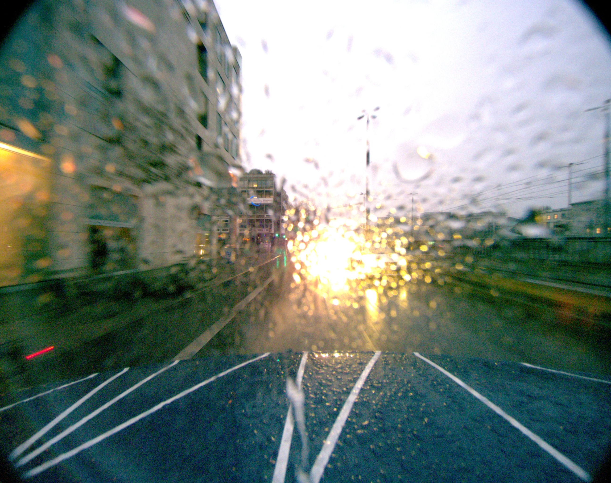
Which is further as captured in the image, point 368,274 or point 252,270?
point 252,270

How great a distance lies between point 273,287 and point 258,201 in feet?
181

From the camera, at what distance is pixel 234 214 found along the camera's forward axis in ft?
39.2

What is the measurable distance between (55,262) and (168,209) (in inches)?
230

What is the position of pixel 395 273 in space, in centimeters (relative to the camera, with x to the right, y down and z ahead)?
(394, 130, 953)

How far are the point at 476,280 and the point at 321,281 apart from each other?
5.24m

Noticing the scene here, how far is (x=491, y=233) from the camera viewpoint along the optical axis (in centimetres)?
5414

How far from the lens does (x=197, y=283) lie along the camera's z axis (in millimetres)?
8382

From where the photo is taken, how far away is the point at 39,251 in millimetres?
6791

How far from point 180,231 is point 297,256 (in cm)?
3080

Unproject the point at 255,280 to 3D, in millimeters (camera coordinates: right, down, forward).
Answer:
(-2296, 1648, 9648)

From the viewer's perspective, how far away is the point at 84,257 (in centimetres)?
775

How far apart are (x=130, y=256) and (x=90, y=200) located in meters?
3.00

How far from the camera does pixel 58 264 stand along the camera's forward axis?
6.86 meters

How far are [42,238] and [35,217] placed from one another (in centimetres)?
70

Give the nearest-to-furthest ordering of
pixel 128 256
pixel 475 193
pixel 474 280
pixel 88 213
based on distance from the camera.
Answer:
pixel 474 280, pixel 88 213, pixel 128 256, pixel 475 193

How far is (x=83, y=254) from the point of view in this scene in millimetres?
7696

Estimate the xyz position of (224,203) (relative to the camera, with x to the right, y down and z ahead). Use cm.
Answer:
(-458, -227, 1201)

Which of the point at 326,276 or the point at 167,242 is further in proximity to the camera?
the point at 167,242

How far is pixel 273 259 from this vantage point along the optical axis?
2053 centimetres

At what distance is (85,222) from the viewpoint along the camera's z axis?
7785 mm

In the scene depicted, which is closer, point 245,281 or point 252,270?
point 245,281

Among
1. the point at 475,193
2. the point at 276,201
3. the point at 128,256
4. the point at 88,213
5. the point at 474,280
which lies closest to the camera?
the point at 474,280
